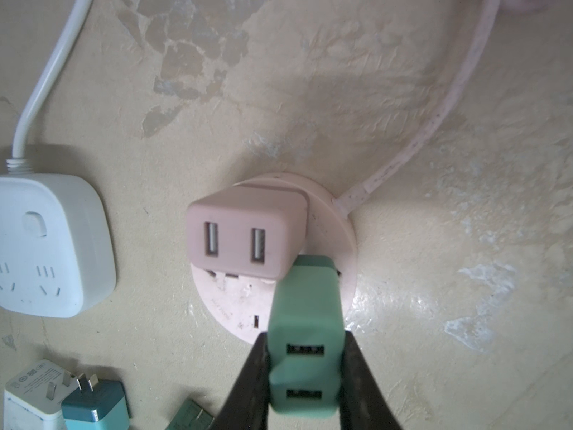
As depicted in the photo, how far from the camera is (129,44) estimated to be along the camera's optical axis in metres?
0.162

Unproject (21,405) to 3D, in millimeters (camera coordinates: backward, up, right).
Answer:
(-228, -154, -227)

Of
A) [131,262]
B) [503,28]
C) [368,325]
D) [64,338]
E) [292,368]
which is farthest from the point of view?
[64,338]

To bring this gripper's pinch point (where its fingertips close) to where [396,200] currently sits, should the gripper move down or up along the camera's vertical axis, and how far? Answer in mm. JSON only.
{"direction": "up", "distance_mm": 58}

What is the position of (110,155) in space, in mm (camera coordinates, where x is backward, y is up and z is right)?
(-184, 40, -127)

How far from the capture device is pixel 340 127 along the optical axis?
141 mm

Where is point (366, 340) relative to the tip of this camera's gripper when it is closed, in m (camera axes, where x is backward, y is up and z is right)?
(-0.074, -0.034, 0.051)

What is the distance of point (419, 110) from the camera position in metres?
0.128

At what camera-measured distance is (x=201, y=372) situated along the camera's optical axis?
21.3cm

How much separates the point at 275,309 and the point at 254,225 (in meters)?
0.029

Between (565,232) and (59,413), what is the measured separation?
399 mm

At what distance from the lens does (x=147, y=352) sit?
22.3 centimetres

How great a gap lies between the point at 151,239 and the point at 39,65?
135mm

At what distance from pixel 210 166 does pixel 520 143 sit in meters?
0.182

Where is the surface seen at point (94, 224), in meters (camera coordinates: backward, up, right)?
(-0.187, -0.007, -0.138)

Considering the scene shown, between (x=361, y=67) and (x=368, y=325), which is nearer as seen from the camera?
(x=361, y=67)

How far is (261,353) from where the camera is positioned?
0.259 feet

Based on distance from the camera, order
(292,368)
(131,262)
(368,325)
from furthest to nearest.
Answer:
(131,262)
(368,325)
(292,368)

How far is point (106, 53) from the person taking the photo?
16.7 cm

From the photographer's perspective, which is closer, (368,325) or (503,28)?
(503,28)

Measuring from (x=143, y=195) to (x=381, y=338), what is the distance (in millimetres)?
196

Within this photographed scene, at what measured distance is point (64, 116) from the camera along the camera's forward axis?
0.186m

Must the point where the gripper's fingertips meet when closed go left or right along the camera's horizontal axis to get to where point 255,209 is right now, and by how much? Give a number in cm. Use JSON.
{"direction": "left", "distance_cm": 1.7}

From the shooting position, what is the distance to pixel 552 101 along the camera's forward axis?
0.113m

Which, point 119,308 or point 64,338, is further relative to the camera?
point 64,338

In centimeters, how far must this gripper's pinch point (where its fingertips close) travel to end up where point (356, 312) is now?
8.4

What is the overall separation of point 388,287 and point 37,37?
0.285m
